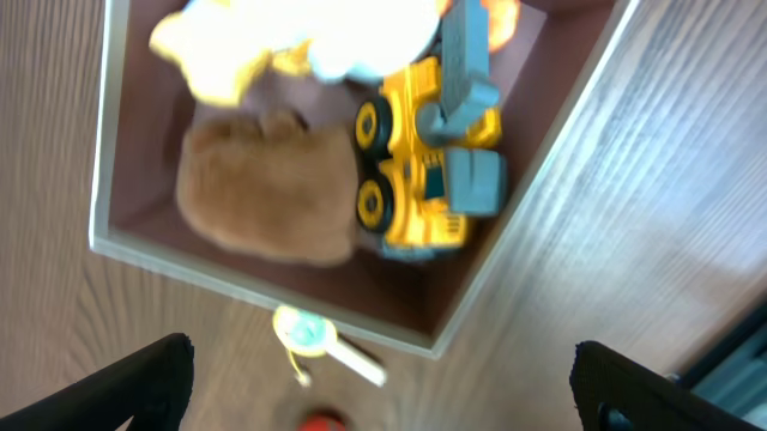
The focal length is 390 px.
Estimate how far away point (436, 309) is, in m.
0.230
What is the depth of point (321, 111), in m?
0.250
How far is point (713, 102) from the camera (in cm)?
24.1
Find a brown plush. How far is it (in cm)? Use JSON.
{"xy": [267, 171], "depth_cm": 19.0}
